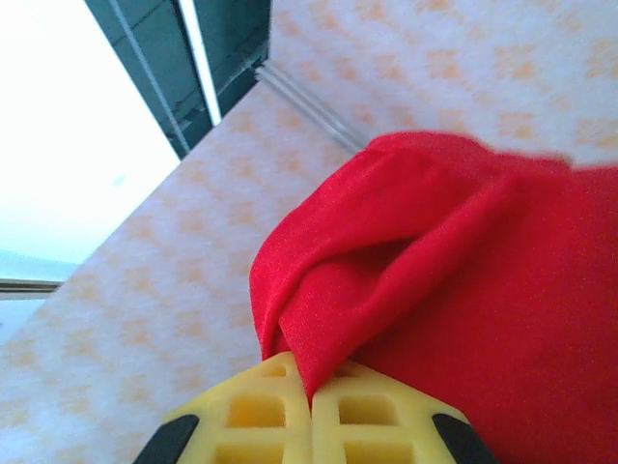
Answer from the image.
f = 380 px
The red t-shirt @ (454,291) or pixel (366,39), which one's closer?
the red t-shirt @ (454,291)
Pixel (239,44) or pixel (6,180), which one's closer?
pixel (6,180)
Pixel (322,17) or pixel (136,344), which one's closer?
pixel (322,17)
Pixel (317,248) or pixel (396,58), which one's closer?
pixel (317,248)
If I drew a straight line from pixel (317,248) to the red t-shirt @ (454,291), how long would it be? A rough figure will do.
3 centimetres
